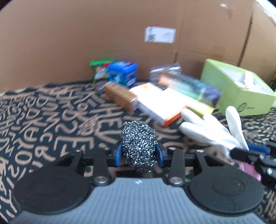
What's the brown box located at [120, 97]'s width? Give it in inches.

1.5 inches

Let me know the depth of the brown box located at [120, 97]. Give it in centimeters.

24.9 centimeters

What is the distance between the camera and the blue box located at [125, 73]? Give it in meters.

0.281 meters

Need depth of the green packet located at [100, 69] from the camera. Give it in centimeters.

30.7 centimeters

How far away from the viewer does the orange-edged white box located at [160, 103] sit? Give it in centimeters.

25.0 centimeters

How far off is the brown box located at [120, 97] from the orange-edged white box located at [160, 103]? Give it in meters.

0.078 meters

